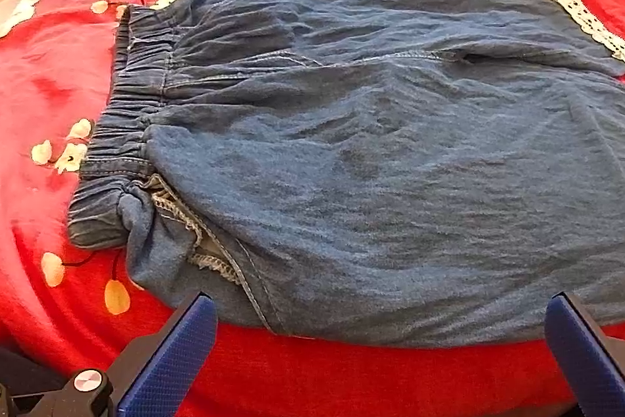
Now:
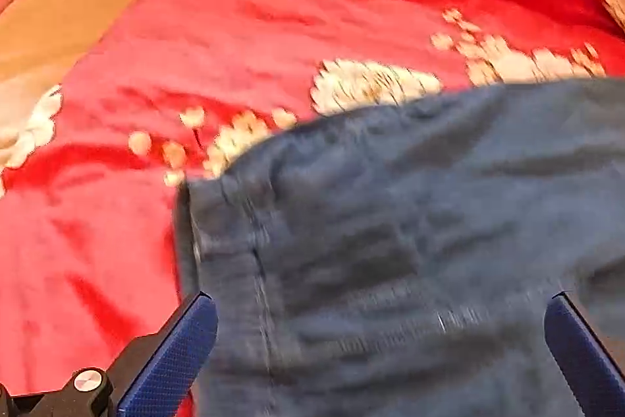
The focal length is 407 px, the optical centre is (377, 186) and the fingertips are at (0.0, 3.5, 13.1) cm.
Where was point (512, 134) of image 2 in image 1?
out of view
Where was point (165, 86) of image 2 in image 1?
out of view
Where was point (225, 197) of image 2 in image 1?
[155, 15]
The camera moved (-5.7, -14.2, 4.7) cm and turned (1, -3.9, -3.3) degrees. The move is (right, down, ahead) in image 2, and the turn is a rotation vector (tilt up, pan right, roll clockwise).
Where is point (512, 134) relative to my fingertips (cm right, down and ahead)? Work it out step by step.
In image 1: out of view, so can't triangulate
Estimated depth: about 30.9 cm
Right of the camera: about 10.8 cm
Down from the camera: about -4.2 cm
From the fingertips = (right, down, depth) - fingertips = (10.8, -4.2, 30.9) - (0.0, 3.5, 13.1) = (10.8, -7.7, 17.8) cm
Between the fingers? no
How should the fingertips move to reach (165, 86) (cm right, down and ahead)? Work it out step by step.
In image 1: out of view, so can't triangulate
Estimated depth: about 28.3 cm
Right of the camera: about -16.7 cm
Down from the camera: about -7.9 cm
From the fingertips = (right, down, depth) - fingertips = (-16.7, -7.9, 28.3) - (0.0, 3.5, 13.1) = (-16.7, -11.4, 15.2) cm
Between the fingers? no
